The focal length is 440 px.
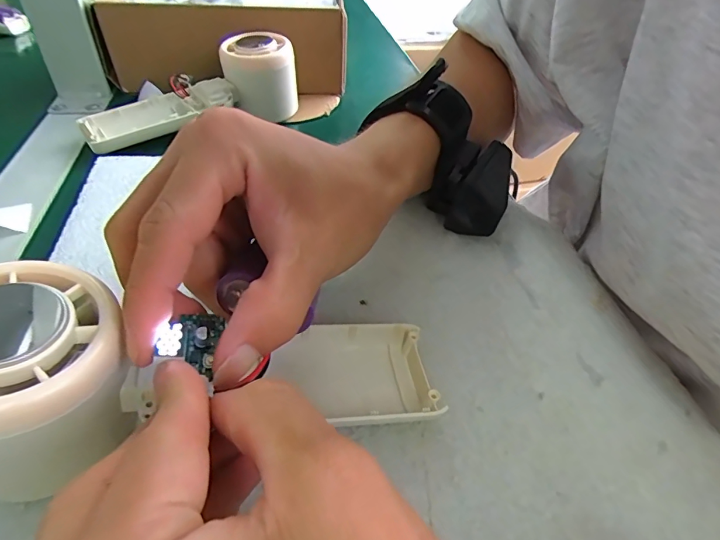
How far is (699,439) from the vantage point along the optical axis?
174mm

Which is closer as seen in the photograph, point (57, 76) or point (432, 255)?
point (432, 255)

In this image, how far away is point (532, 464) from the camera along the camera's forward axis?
6.39 inches

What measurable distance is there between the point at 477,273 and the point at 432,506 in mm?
123

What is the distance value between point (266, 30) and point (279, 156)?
26.1 cm

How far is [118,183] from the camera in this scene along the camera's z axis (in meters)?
0.270

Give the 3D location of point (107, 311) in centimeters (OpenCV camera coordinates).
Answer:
(-7.7, 1.3, 13.5)

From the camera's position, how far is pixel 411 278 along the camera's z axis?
23.2 centimetres

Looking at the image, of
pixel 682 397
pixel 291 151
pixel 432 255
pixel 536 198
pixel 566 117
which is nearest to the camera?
pixel 291 151

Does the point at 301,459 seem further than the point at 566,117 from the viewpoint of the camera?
No

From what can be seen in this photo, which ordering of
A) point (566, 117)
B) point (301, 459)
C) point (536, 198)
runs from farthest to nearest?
1. point (536, 198)
2. point (566, 117)
3. point (301, 459)

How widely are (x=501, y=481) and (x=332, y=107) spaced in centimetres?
33.3

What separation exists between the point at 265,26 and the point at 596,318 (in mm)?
324

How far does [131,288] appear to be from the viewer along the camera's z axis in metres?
0.126

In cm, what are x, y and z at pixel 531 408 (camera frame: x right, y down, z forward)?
(7.0, 5.6, 17.9)

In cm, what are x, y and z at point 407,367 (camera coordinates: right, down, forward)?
(2.0, 4.2, 18.8)

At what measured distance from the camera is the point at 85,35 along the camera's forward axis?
0.335 meters

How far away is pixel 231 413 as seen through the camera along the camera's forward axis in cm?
10.5

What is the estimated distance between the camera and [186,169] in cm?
13.7

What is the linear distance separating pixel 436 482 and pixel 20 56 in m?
0.649

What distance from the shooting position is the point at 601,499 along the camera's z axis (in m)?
0.154

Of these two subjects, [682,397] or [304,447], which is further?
[682,397]

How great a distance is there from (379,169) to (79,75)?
31.6 cm
